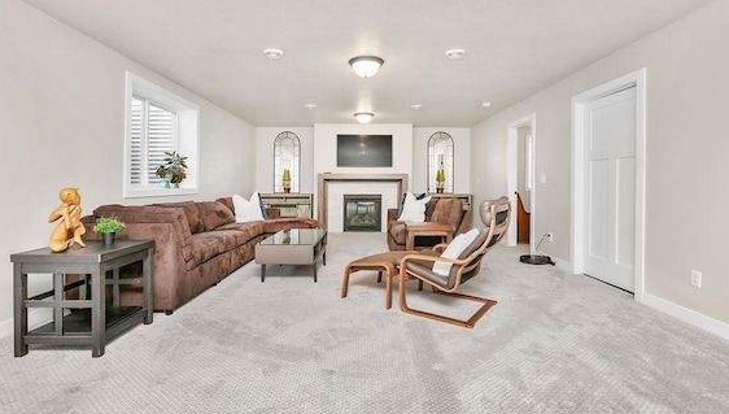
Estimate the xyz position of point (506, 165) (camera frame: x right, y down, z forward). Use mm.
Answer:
(2491, -727, 6709)

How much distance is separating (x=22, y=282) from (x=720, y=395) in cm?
381

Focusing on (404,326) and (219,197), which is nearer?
(404,326)

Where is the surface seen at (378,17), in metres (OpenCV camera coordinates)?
(0.11, -1.50, 3.06)

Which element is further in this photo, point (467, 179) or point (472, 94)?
point (467, 179)

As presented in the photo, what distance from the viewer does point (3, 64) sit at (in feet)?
8.83

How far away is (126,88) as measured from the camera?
4.09 meters

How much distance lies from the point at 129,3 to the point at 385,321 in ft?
9.94

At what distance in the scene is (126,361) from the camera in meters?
2.23

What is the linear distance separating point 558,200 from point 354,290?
297 centimetres

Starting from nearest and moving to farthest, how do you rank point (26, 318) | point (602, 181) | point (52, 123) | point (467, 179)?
point (26, 318), point (52, 123), point (602, 181), point (467, 179)

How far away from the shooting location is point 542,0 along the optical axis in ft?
9.00

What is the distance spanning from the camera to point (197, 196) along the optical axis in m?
5.85

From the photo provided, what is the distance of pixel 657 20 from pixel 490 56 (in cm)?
137

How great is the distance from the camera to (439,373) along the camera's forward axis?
2.05m

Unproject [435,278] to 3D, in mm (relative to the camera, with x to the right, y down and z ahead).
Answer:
(564, 568, 3049)

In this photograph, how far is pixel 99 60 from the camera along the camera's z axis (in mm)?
3668

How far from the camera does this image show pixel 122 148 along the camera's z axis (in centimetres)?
402

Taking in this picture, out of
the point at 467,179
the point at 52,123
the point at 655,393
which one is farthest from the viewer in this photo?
the point at 467,179

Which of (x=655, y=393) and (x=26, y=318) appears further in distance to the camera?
(x=26, y=318)

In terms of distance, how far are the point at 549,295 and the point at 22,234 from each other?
4.36 m

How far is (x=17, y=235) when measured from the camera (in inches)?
111

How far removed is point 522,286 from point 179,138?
5038 millimetres
